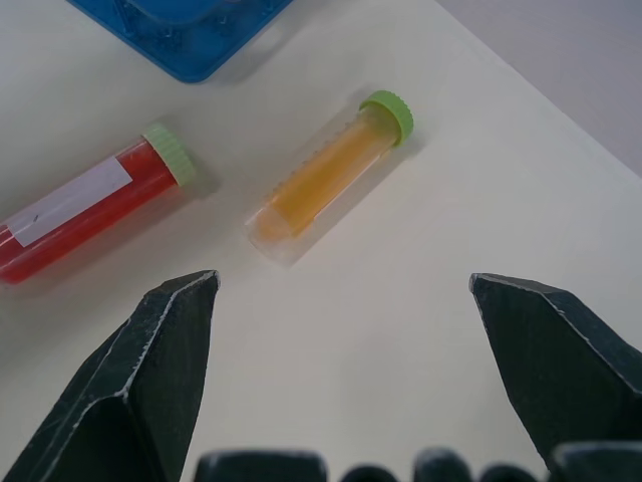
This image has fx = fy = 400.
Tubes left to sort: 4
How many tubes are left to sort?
4 tubes
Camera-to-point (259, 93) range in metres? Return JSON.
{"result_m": 0.256}
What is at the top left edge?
It is part of a blue plastic object, cut off by the edge of the picture.
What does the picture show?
Two capped tubes, one with red contents and one with orange, lie on a white surface near a blue plastic object, with dark gripper jaws in the foreground.
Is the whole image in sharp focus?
No, it is a little soft overall, and the dark parts at the bottom edge are blurry.
